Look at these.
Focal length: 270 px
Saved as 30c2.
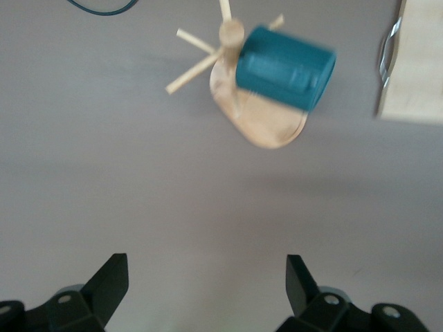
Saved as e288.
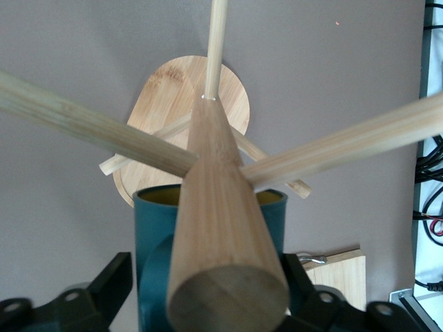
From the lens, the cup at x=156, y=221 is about 0.106 metres away.
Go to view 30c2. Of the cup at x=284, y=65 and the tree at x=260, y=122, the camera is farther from the tree.
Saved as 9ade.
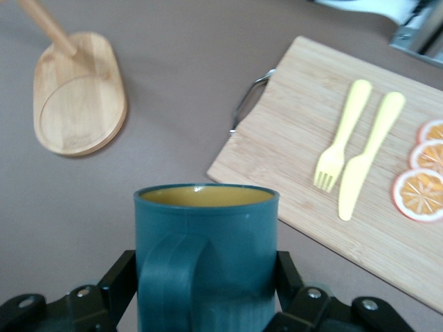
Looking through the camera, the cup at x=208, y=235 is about 0.106 metres away.
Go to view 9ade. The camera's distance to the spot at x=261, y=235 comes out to 0.118 metres.
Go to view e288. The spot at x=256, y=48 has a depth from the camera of 0.300 metres.
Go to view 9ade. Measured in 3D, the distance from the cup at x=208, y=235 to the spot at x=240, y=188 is 0.057 metres.
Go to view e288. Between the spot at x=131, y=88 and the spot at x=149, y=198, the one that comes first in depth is the spot at x=149, y=198.
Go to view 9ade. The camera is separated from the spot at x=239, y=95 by 0.375 metres.
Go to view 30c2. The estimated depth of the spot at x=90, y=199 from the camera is 0.601 metres.
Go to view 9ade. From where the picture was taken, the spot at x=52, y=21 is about 0.371 metres away.
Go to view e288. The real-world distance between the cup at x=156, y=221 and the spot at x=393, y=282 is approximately 0.524 metres.
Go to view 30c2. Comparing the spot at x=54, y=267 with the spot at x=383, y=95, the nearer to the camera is the spot at x=383, y=95.
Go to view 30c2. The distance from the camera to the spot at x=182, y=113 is 0.555 metres.
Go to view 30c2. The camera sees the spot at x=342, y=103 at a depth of 0.543 metres.
